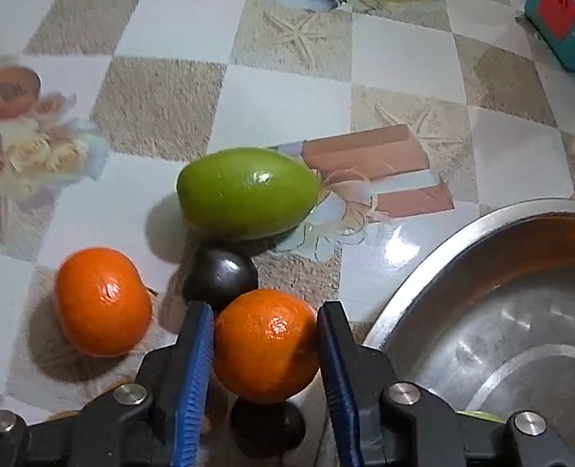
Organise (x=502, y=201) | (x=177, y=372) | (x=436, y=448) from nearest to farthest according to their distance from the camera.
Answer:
1. (x=436, y=448)
2. (x=177, y=372)
3. (x=502, y=201)

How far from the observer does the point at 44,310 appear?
16.1 centimetres

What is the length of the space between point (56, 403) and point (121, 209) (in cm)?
9.1

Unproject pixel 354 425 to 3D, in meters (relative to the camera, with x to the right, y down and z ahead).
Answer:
(0.014, 0.038, 0.078)

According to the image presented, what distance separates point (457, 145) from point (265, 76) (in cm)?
10.7

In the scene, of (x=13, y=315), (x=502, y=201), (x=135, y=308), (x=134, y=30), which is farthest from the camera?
(x=134, y=30)

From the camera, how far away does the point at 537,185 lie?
0.661 ft

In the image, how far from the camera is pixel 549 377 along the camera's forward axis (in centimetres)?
16.7

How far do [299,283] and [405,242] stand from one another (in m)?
0.052

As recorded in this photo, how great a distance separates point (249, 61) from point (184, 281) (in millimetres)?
123

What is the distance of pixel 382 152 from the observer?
7.95 inches

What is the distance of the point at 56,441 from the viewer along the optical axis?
69 mm

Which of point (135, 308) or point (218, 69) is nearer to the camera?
point (135, 308)

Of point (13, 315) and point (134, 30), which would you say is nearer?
point (13, 315)

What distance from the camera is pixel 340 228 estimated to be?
186 millimetres

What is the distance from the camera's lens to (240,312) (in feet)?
0.418

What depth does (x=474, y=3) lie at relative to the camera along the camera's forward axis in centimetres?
26.0

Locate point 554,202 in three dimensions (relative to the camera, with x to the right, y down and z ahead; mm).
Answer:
(119, -12, 163)

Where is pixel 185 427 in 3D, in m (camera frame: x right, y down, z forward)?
(-0.020, 0.039, 0.077)

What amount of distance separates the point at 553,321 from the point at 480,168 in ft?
0.284

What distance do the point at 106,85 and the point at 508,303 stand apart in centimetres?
23.1

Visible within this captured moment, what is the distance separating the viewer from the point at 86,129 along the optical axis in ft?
0.641
